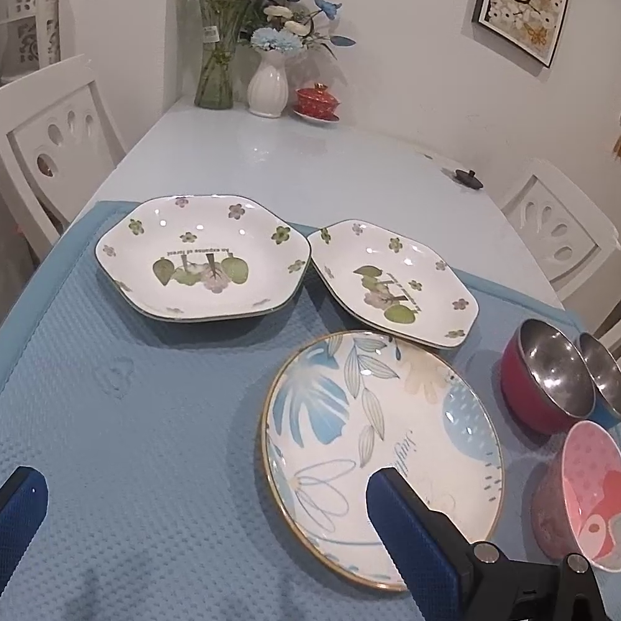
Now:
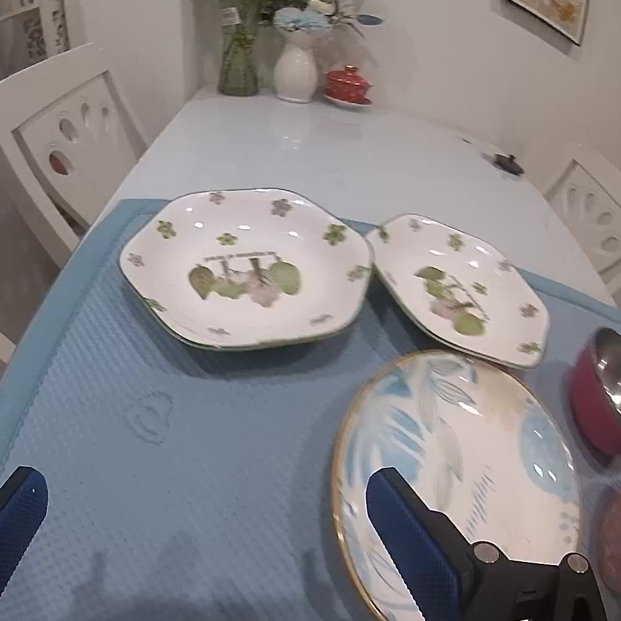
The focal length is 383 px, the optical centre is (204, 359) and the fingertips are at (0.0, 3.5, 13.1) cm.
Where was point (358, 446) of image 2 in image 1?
[287, 403]
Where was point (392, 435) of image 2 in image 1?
[320, 398]
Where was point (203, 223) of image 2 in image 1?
[167, 222]
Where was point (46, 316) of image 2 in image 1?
[30, 295]
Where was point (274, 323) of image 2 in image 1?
[222, 305]
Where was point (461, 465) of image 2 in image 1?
[384, 427]
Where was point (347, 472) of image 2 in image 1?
[275, 422]
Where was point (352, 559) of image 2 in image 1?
[280, 494]
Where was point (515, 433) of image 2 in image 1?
[438, 405]
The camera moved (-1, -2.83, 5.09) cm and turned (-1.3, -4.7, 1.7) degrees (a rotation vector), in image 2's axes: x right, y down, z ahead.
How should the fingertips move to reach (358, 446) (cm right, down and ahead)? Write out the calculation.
In image 1: (287, 403)
Lens distortion: too large to triangulate
Depth by eye ≈ 20.4 cm
Right of the camera ≈ 8.9 cm
Down from the camera ≈ 5.0 cm
Offset = (right, down, depth) − fingertips = (8.9, 5.0, 20.4) − (0.0, 3.5, 13.1) = (8.9, 1.5, 7.3) cm
Is that point where the fingertips would close? no
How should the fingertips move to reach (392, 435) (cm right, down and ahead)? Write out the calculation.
In image 1: (320, 398)
Lens distortion: too large to triangulate
Depth by eye ≈ 21.7 cm
Right of the camera ≈ 11.9 cm
Down from the camera ≈ 4.8 cm
Offset = (right, down, depth) − fingertips = (11.9, 4.8, 21.7) − (0.0, 3.5, 13.1) = (11.9, 1.3, 8.6) cm
Is that point where the fingertips would close? no
